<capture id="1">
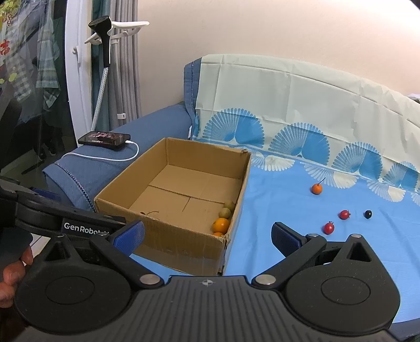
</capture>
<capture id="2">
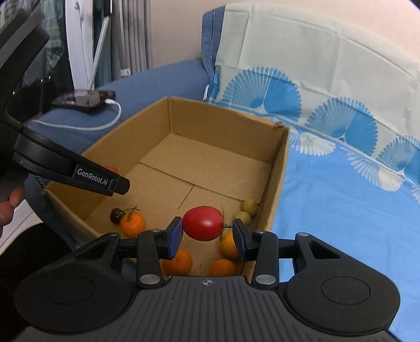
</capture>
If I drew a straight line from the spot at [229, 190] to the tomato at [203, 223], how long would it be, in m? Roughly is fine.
about 0.24 m
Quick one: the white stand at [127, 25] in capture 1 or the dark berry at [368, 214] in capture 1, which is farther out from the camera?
the white stand
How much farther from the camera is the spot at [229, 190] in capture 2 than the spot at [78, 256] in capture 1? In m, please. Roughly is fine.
0.30 m
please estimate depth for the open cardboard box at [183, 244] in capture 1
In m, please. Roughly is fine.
about 0.33 m
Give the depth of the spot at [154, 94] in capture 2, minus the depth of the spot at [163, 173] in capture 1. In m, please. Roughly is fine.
-0.19 m
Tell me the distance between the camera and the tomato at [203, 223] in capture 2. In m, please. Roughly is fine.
about 0.13 m
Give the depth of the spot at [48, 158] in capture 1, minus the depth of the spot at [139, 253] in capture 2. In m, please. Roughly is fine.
1.66 m
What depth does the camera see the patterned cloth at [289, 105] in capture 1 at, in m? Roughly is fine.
about 0.73 m
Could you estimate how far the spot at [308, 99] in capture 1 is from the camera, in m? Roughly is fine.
about 0.69 m
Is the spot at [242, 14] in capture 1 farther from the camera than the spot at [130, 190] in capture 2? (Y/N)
Y
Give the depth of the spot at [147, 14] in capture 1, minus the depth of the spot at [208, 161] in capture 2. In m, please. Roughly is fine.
0.43 m
